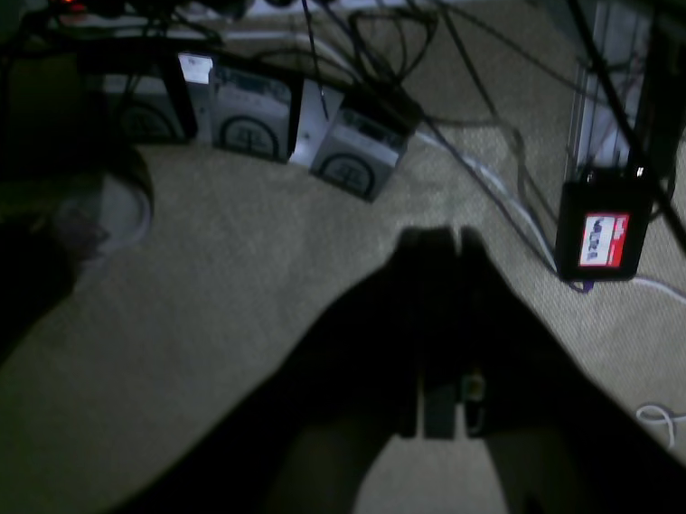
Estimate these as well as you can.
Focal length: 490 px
Q: Say the depth of the point at (x=202, y=336). Report lengths in cm. A rough figure will do. Leave out the unit.
A: 87
Q: the depth at the point at (x=562, y=240)? Report lengths in cm. A rough figure will do. Leave out the unit.
A: 55
Q: Of the two, the point at (x=414, y=61) and the point at (x=52, y=356), which is closest to the camera?
A: point at (x=414, y=61)
Q: How far do you reckon the point at (x=486, y=506) is from the point at (x=414, y=61)? Report lengths in cm. A rough figure will do. Leave out the unit.
A: 88
Q: Depth estimate for the point at (x=486, y=506), please. Report lengths in cm. A rough figure will do. Leave out the unit.
A: 97
Q: Depth comparison between the point at (x=203, y=208) and the point at (x=18, y=437): which is farther?
A: point at (x=18, y=437)
